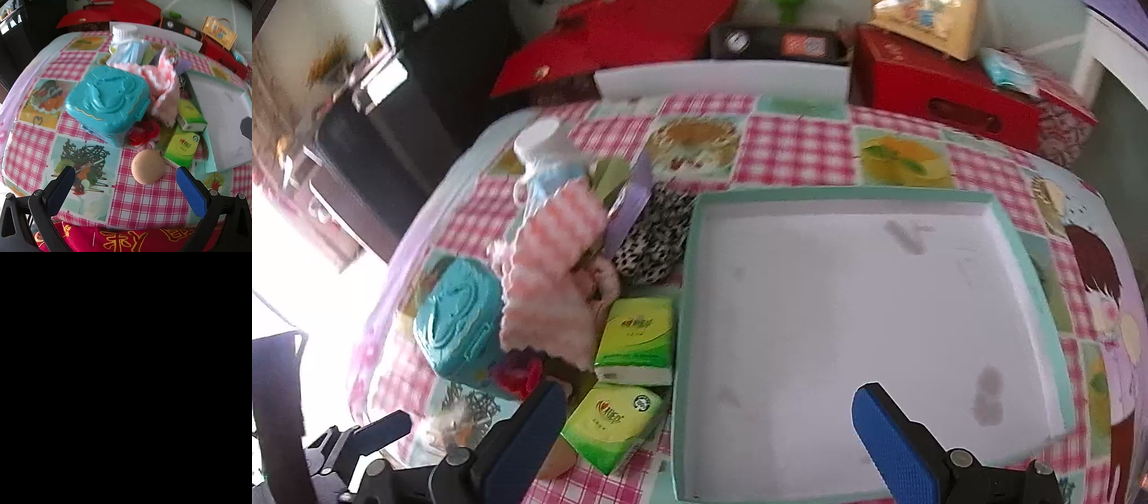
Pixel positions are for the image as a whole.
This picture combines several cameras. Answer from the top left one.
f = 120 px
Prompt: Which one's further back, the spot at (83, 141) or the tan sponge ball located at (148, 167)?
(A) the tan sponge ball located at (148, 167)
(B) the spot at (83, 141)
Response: (B) the spot at (83, 141)

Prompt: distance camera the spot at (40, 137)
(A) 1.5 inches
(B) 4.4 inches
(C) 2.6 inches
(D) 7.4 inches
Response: (D) 7.4 inches

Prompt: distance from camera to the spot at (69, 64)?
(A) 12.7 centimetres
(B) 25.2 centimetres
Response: (B) 25.2 centimetres

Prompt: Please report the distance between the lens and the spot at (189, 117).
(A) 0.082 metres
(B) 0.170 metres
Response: (B) 0.170 metres

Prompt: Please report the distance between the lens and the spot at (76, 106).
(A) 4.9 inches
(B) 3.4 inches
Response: (A) 4.9 inches

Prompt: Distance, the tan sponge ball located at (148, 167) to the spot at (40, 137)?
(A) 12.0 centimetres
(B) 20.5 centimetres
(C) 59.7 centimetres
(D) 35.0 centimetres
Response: (B) 20.5 centimetres

